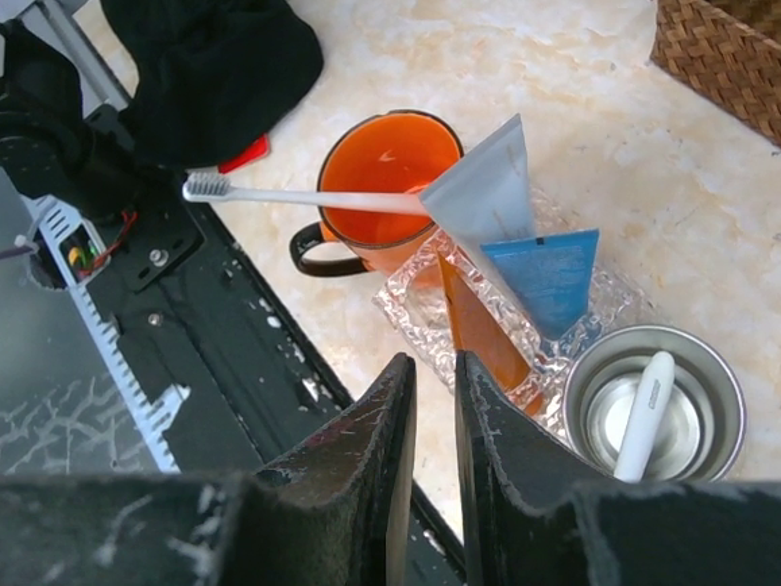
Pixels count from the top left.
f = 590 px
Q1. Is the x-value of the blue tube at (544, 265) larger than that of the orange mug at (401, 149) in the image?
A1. yes

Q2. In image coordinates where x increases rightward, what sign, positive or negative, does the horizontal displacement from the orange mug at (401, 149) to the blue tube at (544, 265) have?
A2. positive

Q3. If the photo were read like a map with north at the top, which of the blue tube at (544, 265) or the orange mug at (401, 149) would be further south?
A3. the blue tube

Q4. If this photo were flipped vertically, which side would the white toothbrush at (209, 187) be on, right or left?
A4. left

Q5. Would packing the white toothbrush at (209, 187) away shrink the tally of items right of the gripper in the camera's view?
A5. no

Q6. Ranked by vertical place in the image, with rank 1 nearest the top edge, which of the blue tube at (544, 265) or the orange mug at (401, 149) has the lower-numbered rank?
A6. the orange mug

